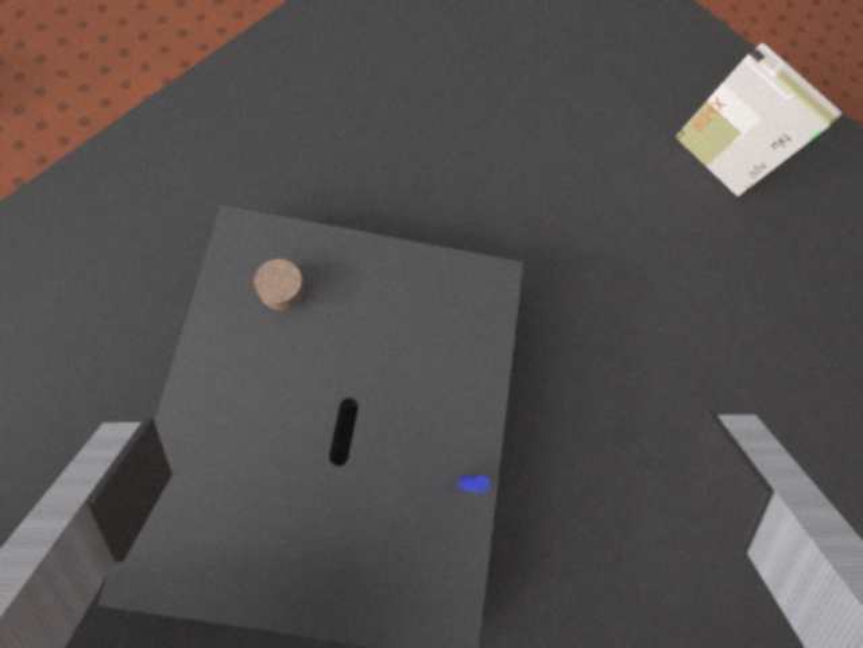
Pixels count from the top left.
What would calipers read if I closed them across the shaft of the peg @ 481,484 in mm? 5
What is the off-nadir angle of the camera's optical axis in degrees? 17
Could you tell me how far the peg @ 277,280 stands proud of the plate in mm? 9
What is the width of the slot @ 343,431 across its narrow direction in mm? 7
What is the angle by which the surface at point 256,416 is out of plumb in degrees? 90
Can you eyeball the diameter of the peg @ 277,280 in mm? 16
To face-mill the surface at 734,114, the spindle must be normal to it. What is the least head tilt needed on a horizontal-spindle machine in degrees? 0
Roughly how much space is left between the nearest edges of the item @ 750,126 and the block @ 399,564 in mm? 116
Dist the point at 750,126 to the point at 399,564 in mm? 222
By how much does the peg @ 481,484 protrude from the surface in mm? 28
